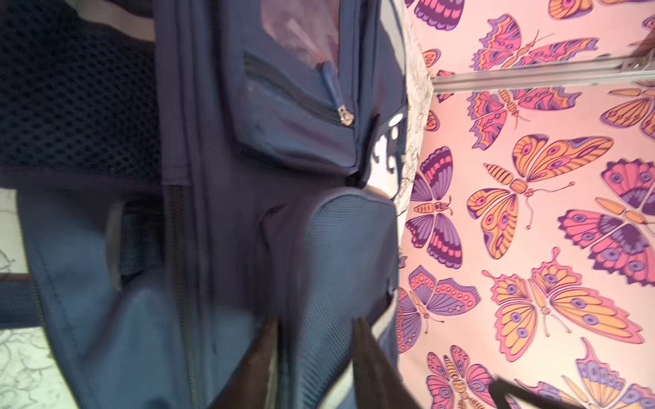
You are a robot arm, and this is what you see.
Q1. you're the gripper. is the zip at column 335, row 114 less than 86 mm from your fingertips?
A1. no

